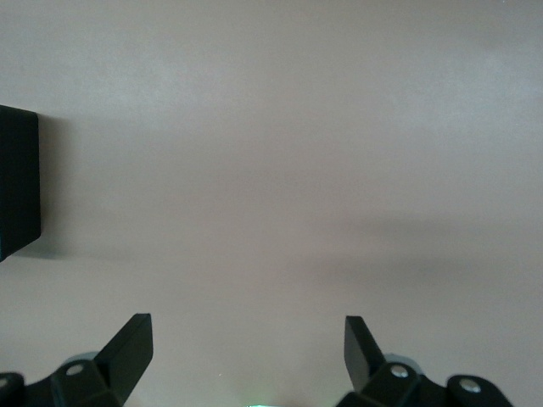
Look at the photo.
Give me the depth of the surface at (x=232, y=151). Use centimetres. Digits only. 55.1
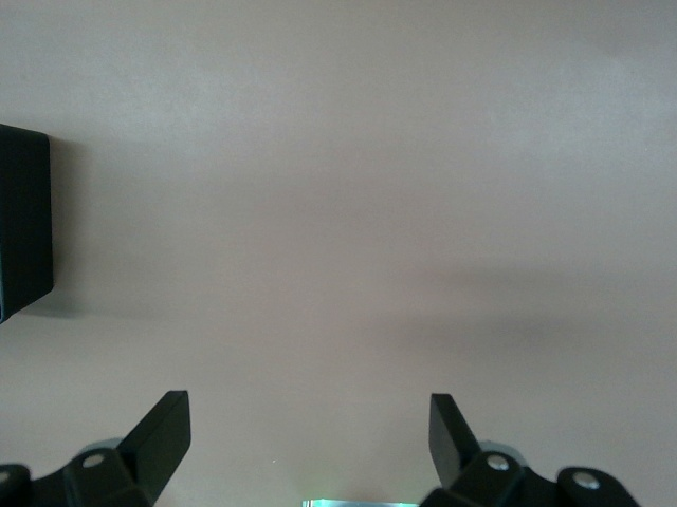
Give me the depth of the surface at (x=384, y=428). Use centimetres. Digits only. 62.8
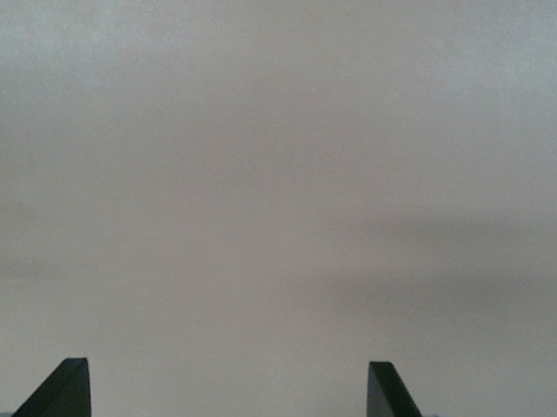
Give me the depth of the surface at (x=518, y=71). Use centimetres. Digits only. 54.8
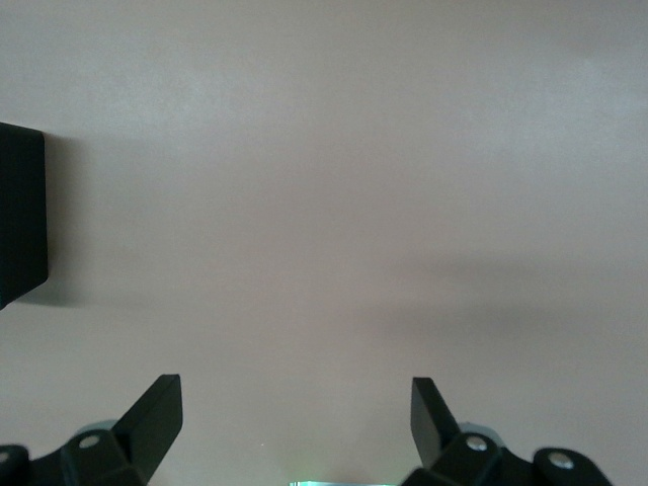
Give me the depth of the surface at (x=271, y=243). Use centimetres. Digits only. 56.8
